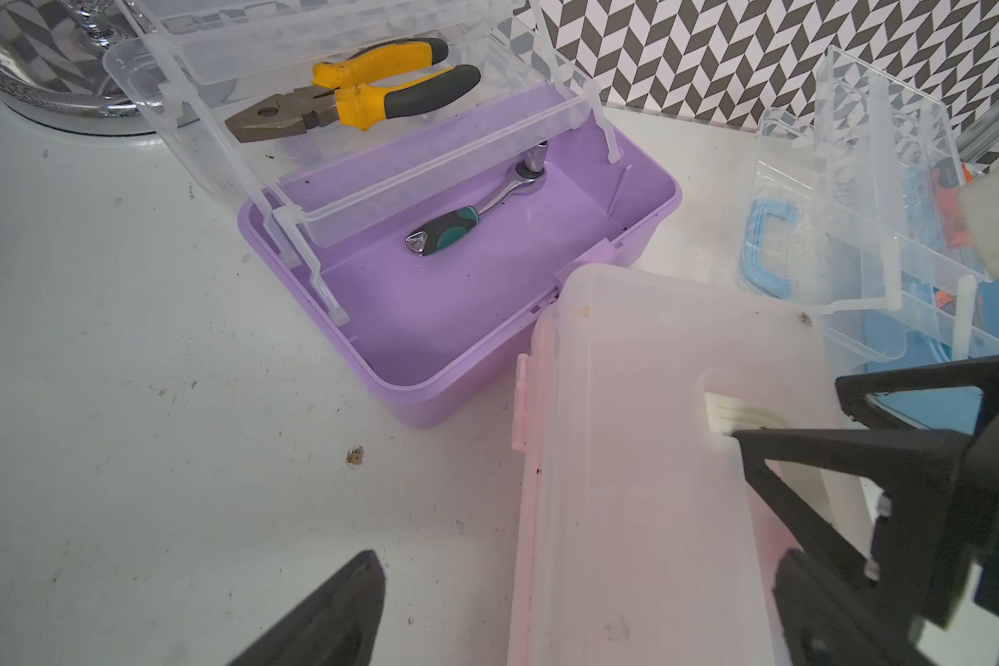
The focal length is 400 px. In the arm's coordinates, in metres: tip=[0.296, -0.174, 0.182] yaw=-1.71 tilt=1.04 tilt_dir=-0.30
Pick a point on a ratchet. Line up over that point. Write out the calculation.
Ratchet: pixel (475, 216)
Where the gripper would land: (478, 572)
Gap right in the picture ~ -0.026 m
Gap up in the picture ~ 0.253 m
Picture right, in the arm's axes = (cos(yaw), sin(yaw)) = (cos(-1.71), sin(-1.71)) = (-0.139, -0.990)
Picture up, in the arm's axes = (-sin(yaw), cos(yaw)) = (0.990, -0.139)
Move = gap right * picture right + gap up * picture up = -0.026 * (-0.139, -0.990) + 0.253 * (0.990, -0.139) = (0.254, -0.009) m
New position = tip + move = (0.296, -0.174) + (0.254, -0.009) = (0.550, -0.183) m
Length of the move = sqrt(0.254**2 + (-0.009)**2) = 0.254 m
Already lined up (within 0.02 m)? 0.254 >= 0.02, so no
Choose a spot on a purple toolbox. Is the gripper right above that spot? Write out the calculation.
Purple toolbox: pixel (452, 324)
Where the gripper would land: (478, 572)
Gap right in the picture ~ -0.034 m
Gap up in the picture ~ 0.154 m
Picture right, in the arm's axes = (cos(yaw), sin(yaw)) = (cos(-1.71), sin(-1.71)) = (-0.139, -0.990)
Picture up, in the arm's axes = (-sin(yaw), cos(yaw)) = (0.990, -0.139)
Move = gap right * picture right + gap up * picture up = -0.034 * (-0.139, -0.990) + 0.154 * (0.990, -0.139) = (0.157, 0.012) m
New position = tip + move = (0.296, -0.174) + (0.157, 0.012) = (0.453, -0.162) m
Length of the move = sqrt(0.157**2 + 0.012**2) = 0.157 m
Lined up (within 0.02 m)? 0.157 >= 0.02, so no
